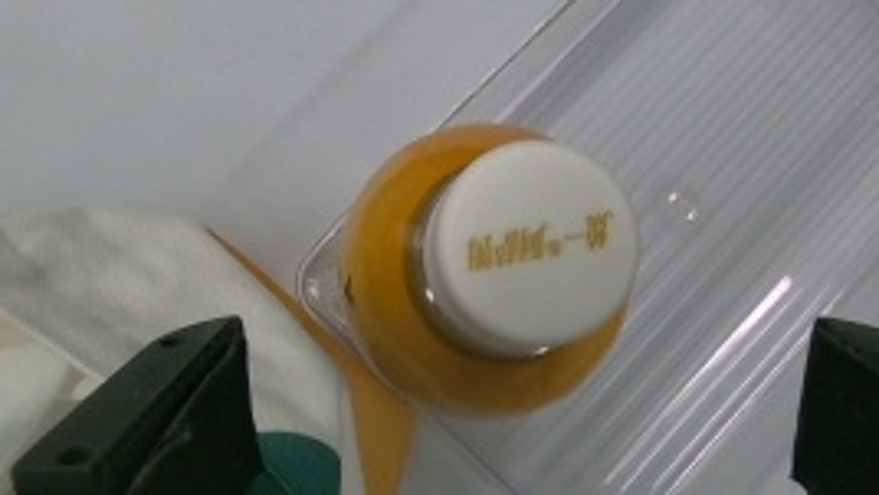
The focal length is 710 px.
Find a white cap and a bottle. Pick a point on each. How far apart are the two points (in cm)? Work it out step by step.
White cap: at (532, 221), depth: about 9.8 cm
Bottle: at (490, 250), depth: about 9.7 cm
Difference in the image plane: about 0.7 cm
Depth difference = 9.8 - 9.7 = 0.1 cm
Total distance = sqrt(difference in the image plane^2 + depth difference^2) = sqrt(0.7^2 + 0.1^2) = 0.7 cm
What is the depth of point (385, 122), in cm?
26.7
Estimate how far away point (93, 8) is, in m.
0.255
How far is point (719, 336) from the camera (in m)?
0.280
